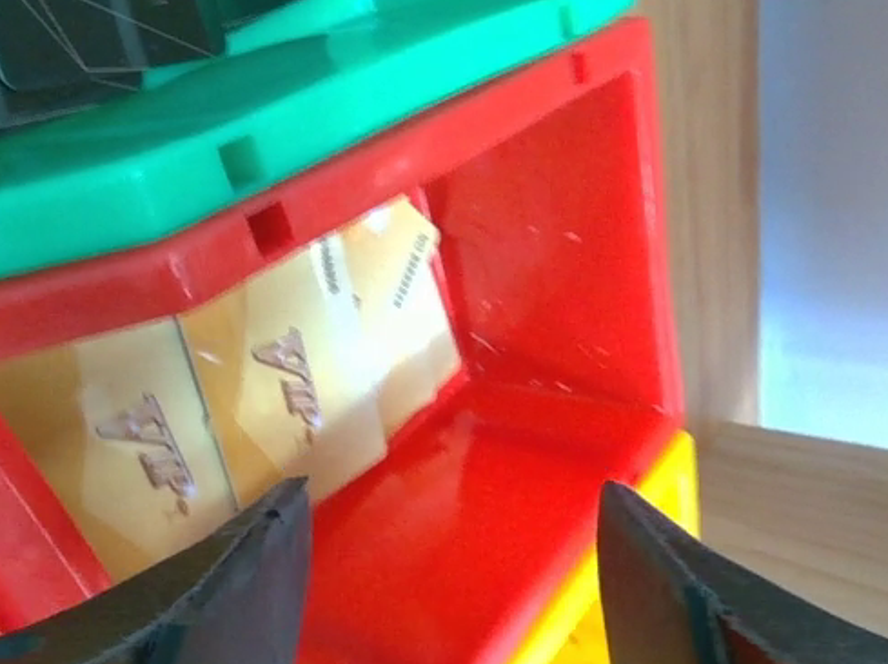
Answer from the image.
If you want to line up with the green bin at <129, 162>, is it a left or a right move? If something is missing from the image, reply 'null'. left
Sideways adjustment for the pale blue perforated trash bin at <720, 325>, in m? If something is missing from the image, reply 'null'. null
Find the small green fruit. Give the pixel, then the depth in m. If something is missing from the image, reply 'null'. null
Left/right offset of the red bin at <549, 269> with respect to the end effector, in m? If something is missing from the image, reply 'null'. 0.027 m to the right
